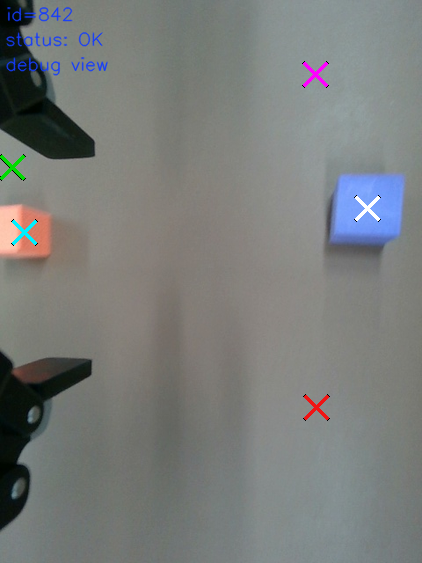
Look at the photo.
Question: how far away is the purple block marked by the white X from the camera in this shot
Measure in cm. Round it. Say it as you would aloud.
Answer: Thirty-three centimetres

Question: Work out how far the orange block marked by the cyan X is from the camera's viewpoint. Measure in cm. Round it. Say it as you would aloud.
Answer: Forty-six centimetres

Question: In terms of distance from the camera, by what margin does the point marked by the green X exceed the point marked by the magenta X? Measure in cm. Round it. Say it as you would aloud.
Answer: Twelve centimetres

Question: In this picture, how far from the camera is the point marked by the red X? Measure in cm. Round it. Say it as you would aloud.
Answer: Forty centimetres

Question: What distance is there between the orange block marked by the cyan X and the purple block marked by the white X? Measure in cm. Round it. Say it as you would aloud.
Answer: Forty-three centimetres

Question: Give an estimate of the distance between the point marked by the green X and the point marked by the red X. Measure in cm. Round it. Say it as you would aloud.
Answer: Fifty-five centimetres

